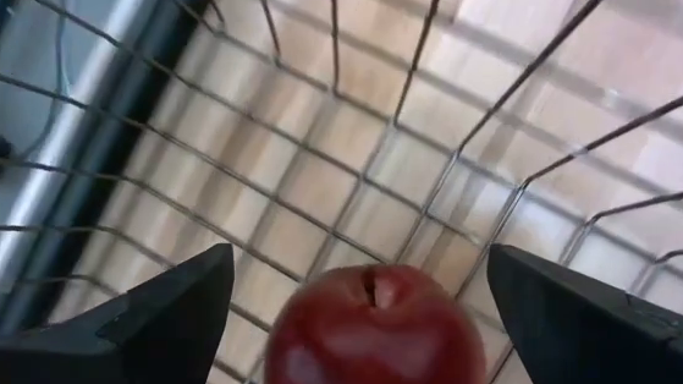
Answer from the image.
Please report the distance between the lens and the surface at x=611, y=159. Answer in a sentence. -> From where the picture was taken, the surface at x=611, y=159 is about 6.2in away.
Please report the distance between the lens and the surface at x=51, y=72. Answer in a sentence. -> From where the picture was taken, the surface at x=51, y=72 is about 7.2in away.
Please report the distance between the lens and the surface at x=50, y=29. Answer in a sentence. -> From where the picture was taken, the surface at x=50, y=29 is about 7.2in away.
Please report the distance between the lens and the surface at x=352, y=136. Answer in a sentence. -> From where the picture was taken, the surface at x=352, y=136 is about 6.7in away.
